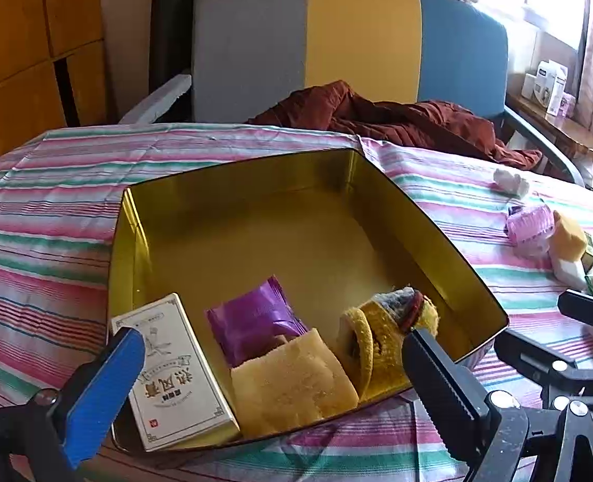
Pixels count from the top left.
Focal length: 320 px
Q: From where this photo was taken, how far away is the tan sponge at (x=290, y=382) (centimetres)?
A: 17.5 centimetres
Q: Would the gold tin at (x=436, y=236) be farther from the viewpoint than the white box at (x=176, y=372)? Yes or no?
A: Yes
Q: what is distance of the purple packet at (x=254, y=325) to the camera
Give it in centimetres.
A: 20.9 centimetres
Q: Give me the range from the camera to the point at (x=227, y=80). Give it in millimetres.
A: 928 millimetres
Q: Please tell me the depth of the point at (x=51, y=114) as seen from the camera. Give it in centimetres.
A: 79.2 centimetres
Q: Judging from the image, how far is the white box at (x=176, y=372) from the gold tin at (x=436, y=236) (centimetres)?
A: 23.6 centimetres
